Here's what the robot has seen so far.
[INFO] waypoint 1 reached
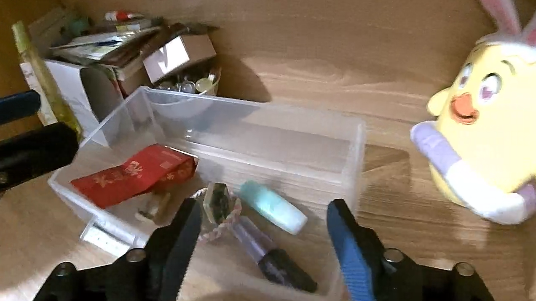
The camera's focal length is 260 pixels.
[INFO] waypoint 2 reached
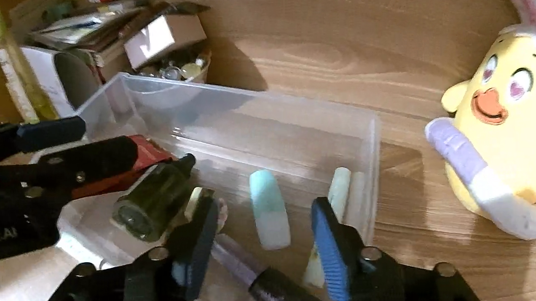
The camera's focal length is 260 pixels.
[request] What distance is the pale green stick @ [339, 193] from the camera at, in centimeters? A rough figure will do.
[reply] 21
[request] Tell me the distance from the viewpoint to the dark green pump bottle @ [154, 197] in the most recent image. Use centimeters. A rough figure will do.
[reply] 17
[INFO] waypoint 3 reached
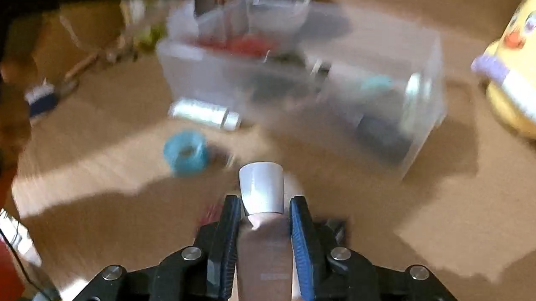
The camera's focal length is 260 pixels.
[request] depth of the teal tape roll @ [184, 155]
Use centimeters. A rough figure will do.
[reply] 21
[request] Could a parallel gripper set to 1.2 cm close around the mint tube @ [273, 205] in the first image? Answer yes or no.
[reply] no
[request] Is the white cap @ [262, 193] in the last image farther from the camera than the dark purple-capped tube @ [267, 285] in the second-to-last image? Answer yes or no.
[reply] no
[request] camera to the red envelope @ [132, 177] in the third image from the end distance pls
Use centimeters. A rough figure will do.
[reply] 22
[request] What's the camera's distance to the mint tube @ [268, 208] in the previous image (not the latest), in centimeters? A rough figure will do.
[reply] 19
